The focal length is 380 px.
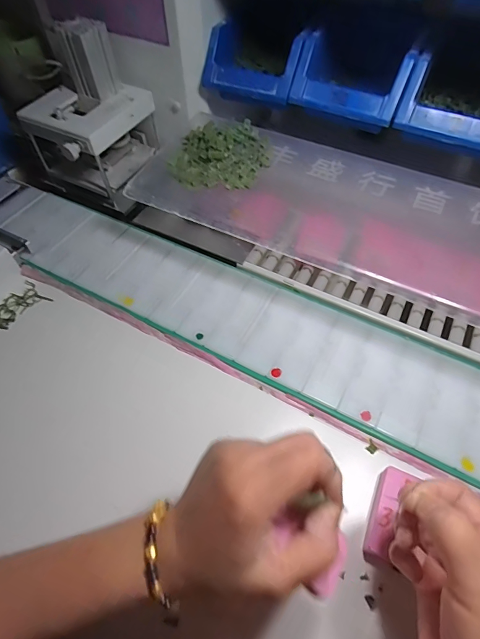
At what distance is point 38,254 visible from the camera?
0.495 metres

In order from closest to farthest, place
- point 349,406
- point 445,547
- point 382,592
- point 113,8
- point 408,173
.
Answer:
point 445,547, point 382,592, point 349,406, point 408,173, point 113,8

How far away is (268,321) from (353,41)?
357mm

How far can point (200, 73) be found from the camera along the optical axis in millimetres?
501

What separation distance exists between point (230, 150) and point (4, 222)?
13.62 inches

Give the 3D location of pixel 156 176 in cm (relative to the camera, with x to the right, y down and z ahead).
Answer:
(-9.5, -16.4, 43.6)

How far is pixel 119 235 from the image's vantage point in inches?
20.19

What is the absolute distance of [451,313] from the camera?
0.443 m

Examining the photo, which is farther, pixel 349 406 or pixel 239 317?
pixel 239 317

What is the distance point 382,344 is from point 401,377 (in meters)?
0.041

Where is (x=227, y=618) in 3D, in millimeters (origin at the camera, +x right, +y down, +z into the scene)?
(-9, 227, 288)

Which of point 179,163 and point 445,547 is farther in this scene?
point 179,163

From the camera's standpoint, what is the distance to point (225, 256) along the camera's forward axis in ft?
1.626

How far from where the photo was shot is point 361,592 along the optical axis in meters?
0.296

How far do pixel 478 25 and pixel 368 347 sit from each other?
0.372m

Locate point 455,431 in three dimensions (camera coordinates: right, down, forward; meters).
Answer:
(0.203, 0.106, 0.358)

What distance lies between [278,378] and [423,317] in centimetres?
19.3

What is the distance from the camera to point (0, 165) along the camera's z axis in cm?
60.1

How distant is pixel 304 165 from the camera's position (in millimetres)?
436

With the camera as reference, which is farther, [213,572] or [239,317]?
[239,317]

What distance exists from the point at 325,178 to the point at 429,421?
0.908ft

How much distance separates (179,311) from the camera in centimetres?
43.8

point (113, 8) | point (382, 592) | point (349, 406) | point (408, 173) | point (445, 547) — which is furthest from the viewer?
point (113, 8)
